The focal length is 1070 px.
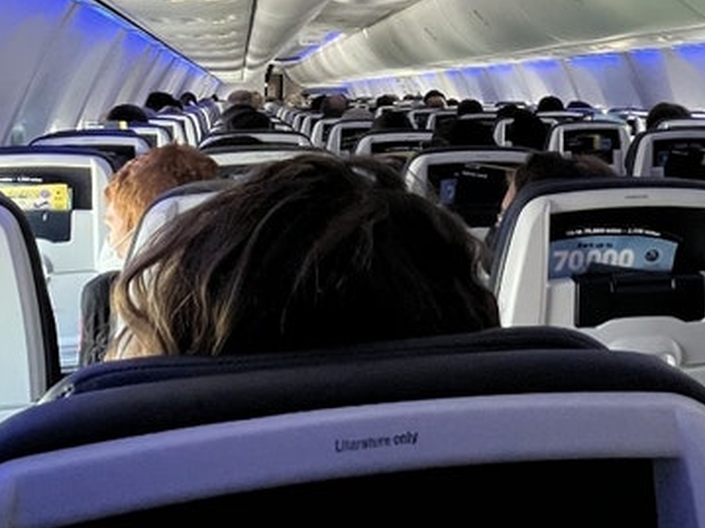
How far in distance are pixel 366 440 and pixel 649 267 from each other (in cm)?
261

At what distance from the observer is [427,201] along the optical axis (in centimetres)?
135

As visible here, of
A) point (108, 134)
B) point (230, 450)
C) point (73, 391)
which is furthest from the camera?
point (108, 134)

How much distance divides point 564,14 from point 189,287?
11.5 meters

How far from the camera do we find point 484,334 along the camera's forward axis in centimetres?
98

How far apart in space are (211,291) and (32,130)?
1328 centimetres

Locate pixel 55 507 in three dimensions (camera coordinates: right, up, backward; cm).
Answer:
(-20, -16, -71)

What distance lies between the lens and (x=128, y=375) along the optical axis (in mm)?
875

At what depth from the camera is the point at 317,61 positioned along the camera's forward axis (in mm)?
34362

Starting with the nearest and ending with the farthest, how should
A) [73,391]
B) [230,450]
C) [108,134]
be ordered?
1. [230,450]
2. [73,391]
3. [108,134]

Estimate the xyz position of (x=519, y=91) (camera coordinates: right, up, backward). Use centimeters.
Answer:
(401, 414, -2534)

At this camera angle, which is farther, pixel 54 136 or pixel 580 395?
pixel 54 136

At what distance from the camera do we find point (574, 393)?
81cm

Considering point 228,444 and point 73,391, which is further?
point 73,391

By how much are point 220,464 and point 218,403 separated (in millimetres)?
49

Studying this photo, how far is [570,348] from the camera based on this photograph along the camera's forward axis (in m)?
0.97

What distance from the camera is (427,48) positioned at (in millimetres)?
20616

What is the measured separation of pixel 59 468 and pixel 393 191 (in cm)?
71

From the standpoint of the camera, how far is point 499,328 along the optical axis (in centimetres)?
103

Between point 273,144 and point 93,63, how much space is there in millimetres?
9262

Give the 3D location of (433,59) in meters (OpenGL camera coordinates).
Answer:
(1.70, 4.28, -22.22)

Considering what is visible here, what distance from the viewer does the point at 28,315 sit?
8.62 feet

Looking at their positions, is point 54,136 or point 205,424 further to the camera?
point 54,136
